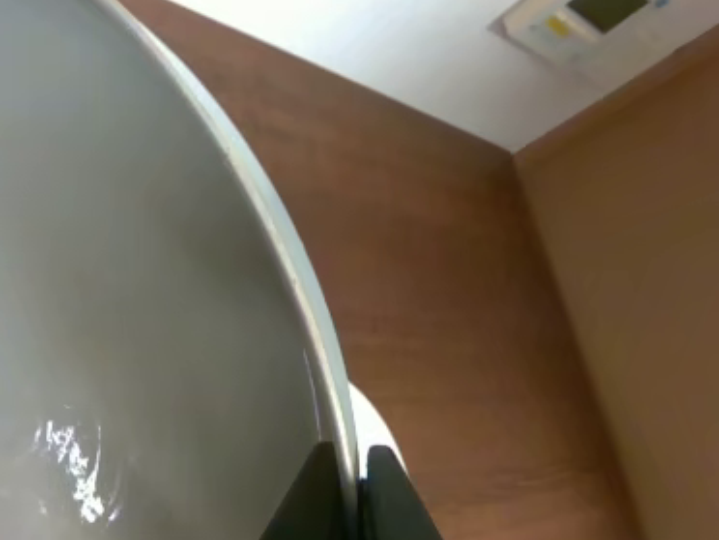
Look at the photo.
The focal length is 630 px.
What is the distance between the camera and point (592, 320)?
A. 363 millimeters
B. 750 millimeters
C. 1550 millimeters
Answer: B
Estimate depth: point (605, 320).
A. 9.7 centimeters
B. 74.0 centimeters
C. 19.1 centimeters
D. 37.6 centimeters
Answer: B
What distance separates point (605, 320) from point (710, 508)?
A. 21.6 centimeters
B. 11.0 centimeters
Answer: A
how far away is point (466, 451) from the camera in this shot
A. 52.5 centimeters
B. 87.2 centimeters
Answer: A
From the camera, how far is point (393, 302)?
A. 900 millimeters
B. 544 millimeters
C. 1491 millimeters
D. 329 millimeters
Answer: B
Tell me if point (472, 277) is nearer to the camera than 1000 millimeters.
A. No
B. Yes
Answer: B
